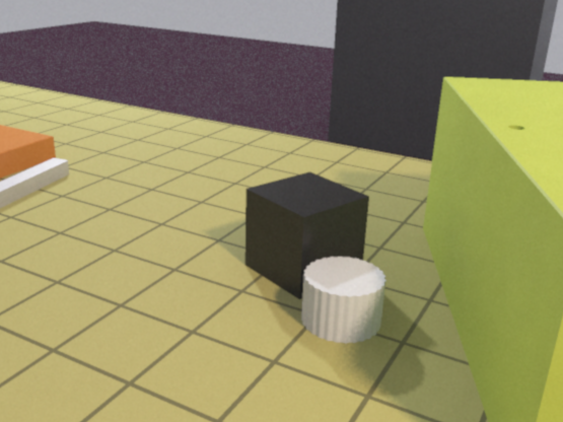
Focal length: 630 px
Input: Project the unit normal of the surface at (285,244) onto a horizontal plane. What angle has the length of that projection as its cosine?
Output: 0°.
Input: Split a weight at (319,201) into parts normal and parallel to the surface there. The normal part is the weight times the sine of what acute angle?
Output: 90°.
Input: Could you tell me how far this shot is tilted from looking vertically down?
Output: 67°.
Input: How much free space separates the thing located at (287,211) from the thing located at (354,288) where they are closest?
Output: 0.5 centimeters.
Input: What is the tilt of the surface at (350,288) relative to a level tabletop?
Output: 0°.
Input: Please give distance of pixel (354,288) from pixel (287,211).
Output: 3.9 centimeters.
